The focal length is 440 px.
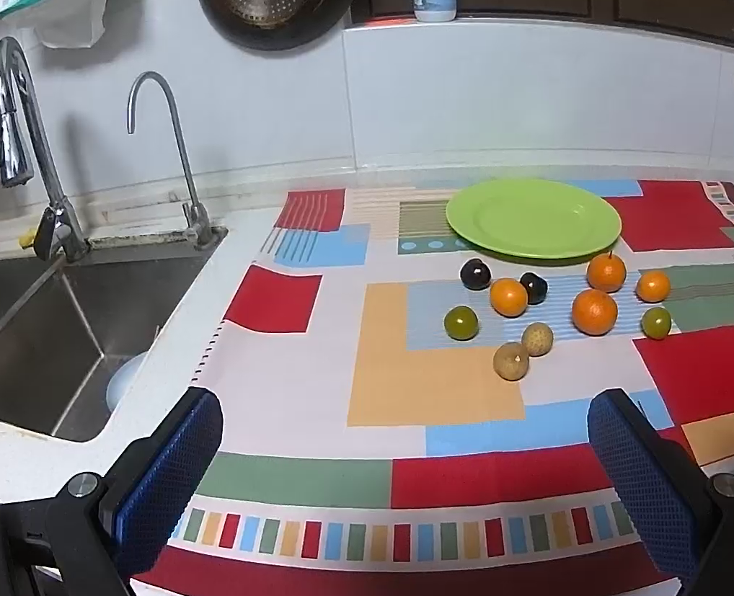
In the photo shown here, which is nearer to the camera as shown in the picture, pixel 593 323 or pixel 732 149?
pixel 593 323

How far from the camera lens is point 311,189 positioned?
2.065 ft

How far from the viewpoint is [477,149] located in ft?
1.938

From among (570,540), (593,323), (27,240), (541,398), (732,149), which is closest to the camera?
(570,540)

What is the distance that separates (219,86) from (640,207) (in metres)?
0.626

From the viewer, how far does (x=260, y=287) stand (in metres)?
0.453

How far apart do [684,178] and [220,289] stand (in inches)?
27.24

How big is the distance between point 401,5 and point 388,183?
268 millimetres

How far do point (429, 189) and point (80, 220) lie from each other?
629 mm

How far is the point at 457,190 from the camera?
59.8cm

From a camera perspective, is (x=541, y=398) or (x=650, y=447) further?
(x=541, y=398)

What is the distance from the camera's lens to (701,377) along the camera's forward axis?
0.281m

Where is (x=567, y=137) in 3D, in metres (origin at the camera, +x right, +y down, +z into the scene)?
(0.288, -0.231, 0.562)

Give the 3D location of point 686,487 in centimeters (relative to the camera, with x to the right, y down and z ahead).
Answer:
(5.8, 3.7, 6.1)

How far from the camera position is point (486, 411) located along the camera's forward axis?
0.301 metres

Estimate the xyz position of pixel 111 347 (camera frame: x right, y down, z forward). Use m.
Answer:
(-0.467, 0.096, 0.709)

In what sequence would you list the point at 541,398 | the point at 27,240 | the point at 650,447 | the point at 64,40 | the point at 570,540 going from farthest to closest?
the point at 27,240 > the point at 64,40 > the point at 541,398 > the point at 570,540 > the point at 650,447

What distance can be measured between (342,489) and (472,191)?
433mm

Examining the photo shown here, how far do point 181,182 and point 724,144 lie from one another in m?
0.904

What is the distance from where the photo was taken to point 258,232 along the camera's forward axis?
0.581m

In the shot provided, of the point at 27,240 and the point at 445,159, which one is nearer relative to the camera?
the point at 445,159

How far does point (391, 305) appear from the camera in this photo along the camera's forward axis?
416 mm

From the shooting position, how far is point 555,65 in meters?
0.504
